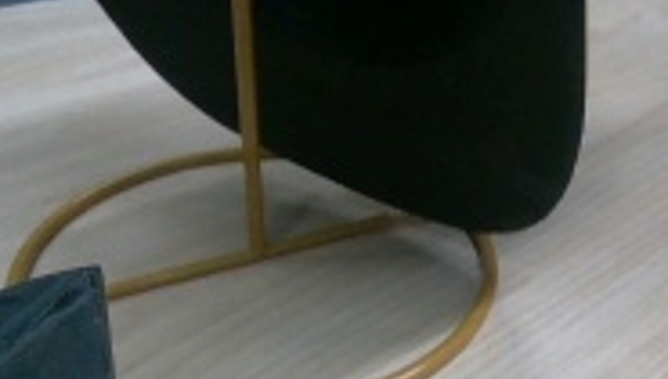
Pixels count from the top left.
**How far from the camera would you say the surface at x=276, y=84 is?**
22.7 centimeters, roughly.

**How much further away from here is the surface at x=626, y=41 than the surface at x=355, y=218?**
Around 17.9 centimeters deeper.

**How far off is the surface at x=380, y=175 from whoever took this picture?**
About 23.2 centimeters from the camera.

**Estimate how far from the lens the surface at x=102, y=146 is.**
I'd say 35.6 centimeters.

